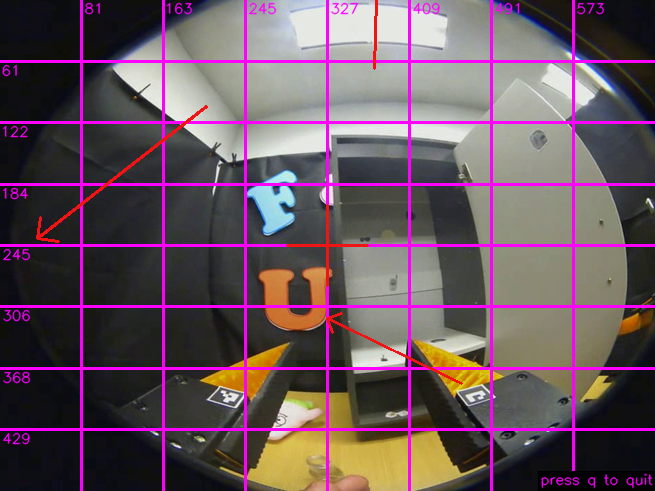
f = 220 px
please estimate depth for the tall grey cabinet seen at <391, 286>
64.9 cm
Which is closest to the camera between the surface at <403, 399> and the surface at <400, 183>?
the surface at <403, 399>
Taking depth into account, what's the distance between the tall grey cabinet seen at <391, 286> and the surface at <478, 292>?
27.5 cm
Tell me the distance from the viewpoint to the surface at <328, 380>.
73.8 cm
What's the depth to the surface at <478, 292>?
44.0 cm
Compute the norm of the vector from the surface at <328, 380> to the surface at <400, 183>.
92.0 cm
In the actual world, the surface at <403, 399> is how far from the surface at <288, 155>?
138.0 cm
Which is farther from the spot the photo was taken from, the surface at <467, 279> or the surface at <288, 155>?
the surface at <288, 155>
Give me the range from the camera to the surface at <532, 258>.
26.5 cm
